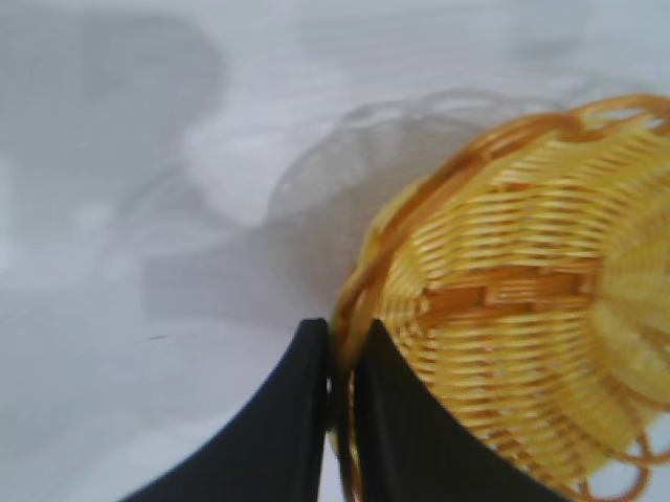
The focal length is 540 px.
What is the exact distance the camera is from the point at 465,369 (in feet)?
0.576

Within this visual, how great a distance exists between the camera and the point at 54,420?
0.170 meters

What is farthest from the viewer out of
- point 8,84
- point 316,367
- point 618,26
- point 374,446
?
point 618,26

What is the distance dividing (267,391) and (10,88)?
0.121m

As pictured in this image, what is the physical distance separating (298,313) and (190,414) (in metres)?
0.049

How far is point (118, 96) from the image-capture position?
0.160m

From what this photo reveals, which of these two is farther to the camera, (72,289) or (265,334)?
(265,334)

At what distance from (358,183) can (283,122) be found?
0.108 feet

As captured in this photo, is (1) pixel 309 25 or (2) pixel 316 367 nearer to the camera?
(2) pixel 316 367

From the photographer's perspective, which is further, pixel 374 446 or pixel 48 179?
pixel 48 179

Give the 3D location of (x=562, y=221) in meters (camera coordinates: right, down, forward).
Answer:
(0.073, -0.005, 0.180)

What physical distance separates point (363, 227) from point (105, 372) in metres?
0.096

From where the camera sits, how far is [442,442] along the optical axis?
7.4 cm

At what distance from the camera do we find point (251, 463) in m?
0.068

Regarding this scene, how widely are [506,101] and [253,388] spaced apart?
0.136 metres

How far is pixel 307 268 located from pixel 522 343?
0.077 m

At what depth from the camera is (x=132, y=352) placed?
17.4 cm

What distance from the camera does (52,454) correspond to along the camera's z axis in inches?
6.75

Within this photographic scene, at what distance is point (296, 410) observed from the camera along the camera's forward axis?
8.3cm

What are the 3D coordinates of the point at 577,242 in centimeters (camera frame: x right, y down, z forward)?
(8.0, 0.2, 18.5)

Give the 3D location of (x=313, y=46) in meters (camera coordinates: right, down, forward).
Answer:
(-0.009, -0.061, 0.173)

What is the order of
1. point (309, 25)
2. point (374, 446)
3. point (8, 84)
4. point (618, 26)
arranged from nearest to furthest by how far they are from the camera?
point (374, 446)
point (8, 84)
point (309, 25)
point (618, 26)

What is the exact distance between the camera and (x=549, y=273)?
185 millimetres
